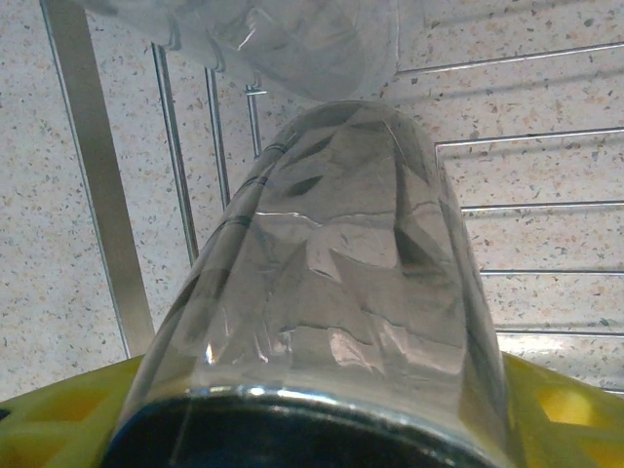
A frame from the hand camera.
Q: Is the camera closer to the spot at pixel (339, 453) than to the spot at pixel (55, 280)? (yes/no)
A: yes
Q: When you look at this photo, can you tell me which of the two, the spot at pixel (228, 135) or the smoky grey cup at (341, 273), is positioned farther away from the camera that took it?
A: the spot at pixel (228, 135)
Q: Between the spot at pixel (568, 64) and the spot at pixel (37, 348), how much farther out is the latter in inches?
A: ~4.4 in
Q: Estimate the distance that separates the smoky grey cup at (341, 273) and the spot at pixel (55, 280). (Unit: inches)
A: ~10.3 in
